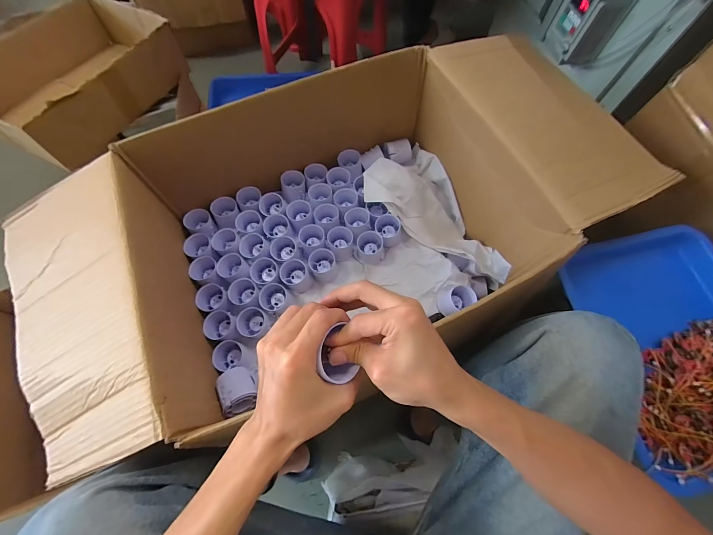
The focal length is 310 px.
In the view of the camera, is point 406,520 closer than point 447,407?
No

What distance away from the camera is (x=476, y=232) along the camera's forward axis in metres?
0.661

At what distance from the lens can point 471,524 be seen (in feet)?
1.102

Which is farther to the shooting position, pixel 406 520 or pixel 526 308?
pixel 526 308

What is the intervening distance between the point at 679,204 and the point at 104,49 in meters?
1.438

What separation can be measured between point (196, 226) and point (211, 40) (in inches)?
42.91

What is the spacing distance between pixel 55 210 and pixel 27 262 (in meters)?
0.086

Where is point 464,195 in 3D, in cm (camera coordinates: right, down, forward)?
(23.5, -15.6, 66.2)

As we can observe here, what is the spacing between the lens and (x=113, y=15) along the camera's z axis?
2.484 ft

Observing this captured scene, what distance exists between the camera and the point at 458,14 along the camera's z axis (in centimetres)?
121.5

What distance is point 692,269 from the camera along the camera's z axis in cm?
50.7

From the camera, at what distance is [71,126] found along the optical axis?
61.6 cm

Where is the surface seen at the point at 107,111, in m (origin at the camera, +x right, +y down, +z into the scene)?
(-0.537, -0.336, 0.658)

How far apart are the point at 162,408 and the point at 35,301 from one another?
0.278 m

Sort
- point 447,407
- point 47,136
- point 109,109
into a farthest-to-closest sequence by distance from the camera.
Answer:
point 109,109
point 47,136
point 447,407

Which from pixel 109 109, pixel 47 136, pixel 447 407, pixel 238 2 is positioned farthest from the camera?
pixel 238 2

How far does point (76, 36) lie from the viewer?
77.5 cm

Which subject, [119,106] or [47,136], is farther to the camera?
[119,106]

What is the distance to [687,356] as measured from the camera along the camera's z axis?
42.4 centimetres

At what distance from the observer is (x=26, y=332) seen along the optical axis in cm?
41.7

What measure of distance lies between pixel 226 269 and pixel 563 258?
0.562 metres

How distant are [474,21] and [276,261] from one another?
4.242 feet

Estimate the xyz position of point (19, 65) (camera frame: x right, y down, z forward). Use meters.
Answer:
(-0.784, -0.470, 0.710)
